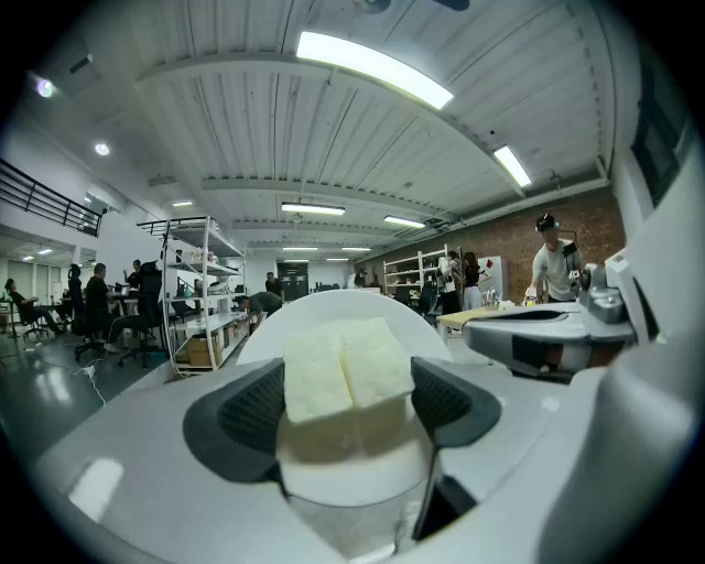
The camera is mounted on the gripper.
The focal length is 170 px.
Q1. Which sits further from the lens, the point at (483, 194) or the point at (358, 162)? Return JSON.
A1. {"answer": "point at (483, 194)"}

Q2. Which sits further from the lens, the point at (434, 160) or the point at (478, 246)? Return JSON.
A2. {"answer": "point at (478, 246)"}

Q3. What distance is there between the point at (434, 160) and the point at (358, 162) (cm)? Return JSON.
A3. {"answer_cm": 100}

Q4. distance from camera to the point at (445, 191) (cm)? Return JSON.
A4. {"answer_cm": 246}

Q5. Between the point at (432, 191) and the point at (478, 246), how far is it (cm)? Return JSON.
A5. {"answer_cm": 174}

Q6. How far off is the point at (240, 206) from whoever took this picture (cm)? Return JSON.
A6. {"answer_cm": 262}

